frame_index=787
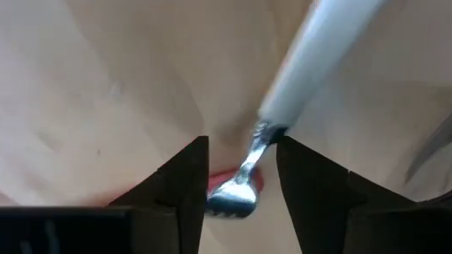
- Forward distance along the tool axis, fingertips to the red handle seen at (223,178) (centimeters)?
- 0.8 cm.
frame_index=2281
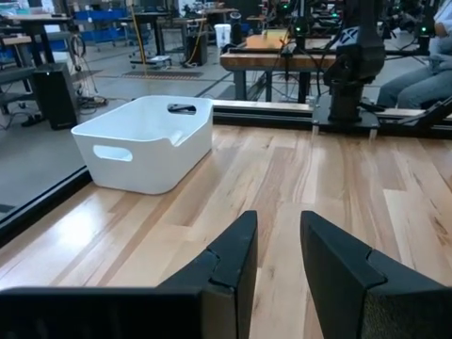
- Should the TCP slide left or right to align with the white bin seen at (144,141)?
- Left.
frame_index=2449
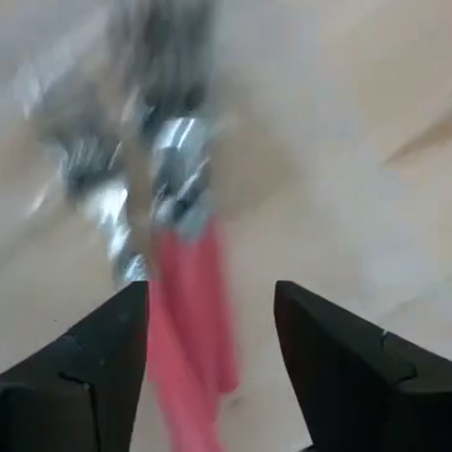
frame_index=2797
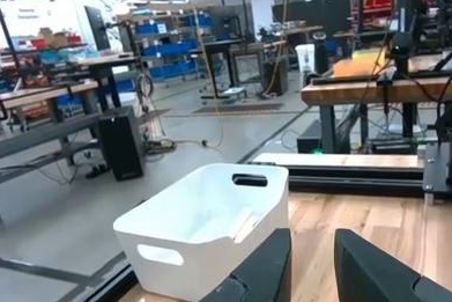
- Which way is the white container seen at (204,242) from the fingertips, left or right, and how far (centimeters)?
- Left by 8.3 cm.
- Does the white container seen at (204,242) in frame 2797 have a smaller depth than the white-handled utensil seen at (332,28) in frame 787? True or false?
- False.
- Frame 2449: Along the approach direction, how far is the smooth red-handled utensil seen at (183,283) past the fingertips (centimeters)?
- 7.6 cm.
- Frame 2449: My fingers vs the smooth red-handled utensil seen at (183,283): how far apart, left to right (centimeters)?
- Left by 0.8 cm.
